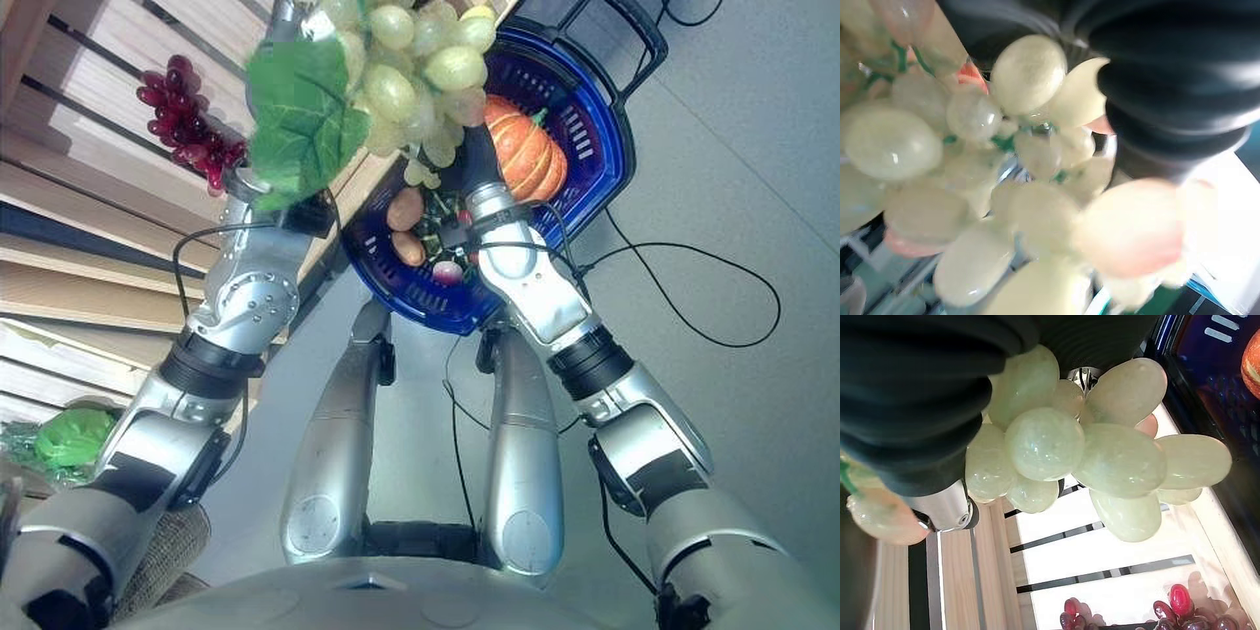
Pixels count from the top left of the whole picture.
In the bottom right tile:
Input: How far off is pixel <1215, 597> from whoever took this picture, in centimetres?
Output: 21.9 cm
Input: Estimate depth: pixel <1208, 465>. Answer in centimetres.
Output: 8.9 cm
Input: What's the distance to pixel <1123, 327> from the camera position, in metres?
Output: 0.067 m
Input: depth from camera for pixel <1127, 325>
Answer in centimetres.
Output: 6.7 cm
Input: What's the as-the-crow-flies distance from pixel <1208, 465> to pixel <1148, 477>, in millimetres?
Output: 33 mm
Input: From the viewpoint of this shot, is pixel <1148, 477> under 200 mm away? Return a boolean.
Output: true
